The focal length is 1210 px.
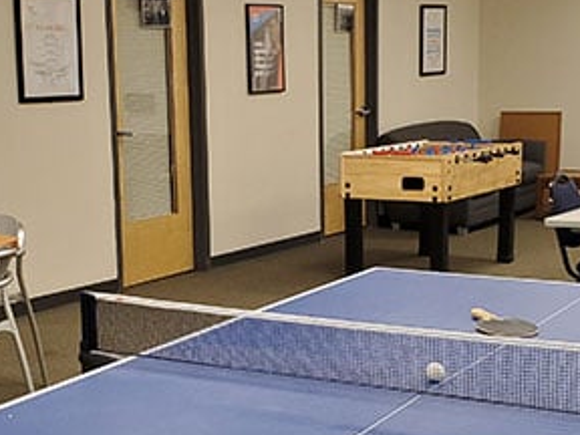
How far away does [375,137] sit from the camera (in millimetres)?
10615

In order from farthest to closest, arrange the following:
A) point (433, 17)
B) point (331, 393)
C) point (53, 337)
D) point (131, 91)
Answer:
1. point (433, 17)
2. point (131, 91)
3. point (53, 337)
4. point (331, 393)

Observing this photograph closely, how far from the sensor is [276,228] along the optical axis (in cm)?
948

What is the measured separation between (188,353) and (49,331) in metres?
3.94

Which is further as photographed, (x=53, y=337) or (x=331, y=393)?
(x=53, y=337)

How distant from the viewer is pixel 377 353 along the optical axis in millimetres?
2773

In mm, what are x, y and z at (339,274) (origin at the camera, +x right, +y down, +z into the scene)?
(345, 404, 8455)

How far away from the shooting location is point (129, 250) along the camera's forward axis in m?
8.03

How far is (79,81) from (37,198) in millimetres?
776

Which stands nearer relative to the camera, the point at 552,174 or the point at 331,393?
the point at 331,393

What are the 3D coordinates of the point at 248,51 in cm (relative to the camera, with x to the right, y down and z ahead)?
(-30, -122, 891)

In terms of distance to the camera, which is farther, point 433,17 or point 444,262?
point 433,17

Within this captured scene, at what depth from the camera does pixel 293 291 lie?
7.86m

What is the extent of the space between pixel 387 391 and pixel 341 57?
25.9 ft

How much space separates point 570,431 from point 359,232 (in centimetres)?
598

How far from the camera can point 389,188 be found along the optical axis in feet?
26.0

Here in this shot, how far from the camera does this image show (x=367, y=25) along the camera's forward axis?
1055 cm

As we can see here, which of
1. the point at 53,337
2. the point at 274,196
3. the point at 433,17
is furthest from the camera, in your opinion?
the point at 433,17

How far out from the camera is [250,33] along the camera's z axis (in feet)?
29.2

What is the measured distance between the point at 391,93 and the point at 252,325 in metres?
7.99

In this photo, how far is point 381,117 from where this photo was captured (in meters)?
10.7

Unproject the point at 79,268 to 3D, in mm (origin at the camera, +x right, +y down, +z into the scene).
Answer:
(-1317, 322, 7523)

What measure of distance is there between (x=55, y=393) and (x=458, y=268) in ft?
20.9
